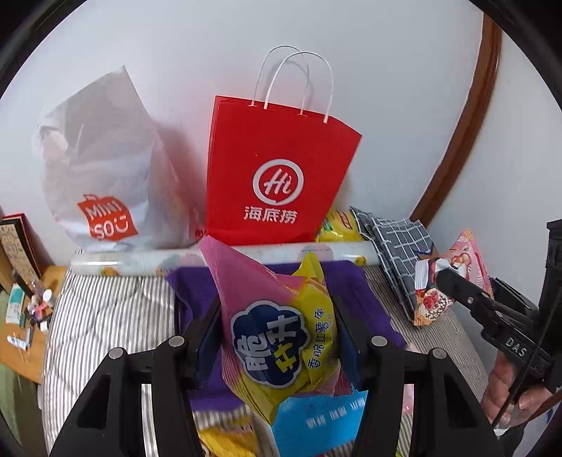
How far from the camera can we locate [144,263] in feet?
0.972

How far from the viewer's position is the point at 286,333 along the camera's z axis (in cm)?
8.2

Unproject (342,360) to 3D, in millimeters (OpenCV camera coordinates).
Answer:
(28, 51, 81)

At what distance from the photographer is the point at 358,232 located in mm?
521

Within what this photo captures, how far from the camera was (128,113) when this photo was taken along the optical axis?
182 millimetres

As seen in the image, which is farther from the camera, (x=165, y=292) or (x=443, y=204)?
(x=443, y=204)

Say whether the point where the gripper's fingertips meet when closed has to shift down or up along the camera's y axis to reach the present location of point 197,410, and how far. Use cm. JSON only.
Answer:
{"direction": "down", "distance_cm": 16.7}

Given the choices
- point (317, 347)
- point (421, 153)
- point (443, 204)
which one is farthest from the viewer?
point (443, 204)

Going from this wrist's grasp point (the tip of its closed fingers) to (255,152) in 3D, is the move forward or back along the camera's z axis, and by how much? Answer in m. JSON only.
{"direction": "forward", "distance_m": 0.166}

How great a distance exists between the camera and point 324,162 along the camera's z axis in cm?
32.7

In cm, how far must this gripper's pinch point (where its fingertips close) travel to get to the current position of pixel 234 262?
5.0

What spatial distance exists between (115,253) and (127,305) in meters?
0.089

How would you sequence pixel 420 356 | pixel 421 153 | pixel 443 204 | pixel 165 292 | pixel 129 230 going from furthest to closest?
pixel 443 204, pixel 421 153, pixel 165 292, pixel 129 230, pixel 420 356

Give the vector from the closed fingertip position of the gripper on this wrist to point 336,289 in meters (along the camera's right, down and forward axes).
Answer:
(0.112, 0.051, 0.263)

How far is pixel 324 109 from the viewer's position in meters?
0.364

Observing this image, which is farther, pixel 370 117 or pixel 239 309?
pixel 370 117

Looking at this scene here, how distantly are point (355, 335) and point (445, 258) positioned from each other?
13.4 cm

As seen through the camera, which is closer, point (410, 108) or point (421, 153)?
point (410, 108)

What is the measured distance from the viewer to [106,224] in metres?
0.259

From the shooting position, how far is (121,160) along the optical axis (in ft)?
0.669

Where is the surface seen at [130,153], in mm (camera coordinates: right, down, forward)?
(-187, -115, 210)

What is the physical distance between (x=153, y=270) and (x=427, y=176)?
0.785 metres

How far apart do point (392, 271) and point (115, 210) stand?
54.1 centimetres

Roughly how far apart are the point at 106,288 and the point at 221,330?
32.0 cm

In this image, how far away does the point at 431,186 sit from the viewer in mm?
575

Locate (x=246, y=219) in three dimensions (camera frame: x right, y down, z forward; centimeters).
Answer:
(-5.5, -4.3, 38.0)

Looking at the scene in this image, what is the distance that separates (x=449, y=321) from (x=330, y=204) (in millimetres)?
439
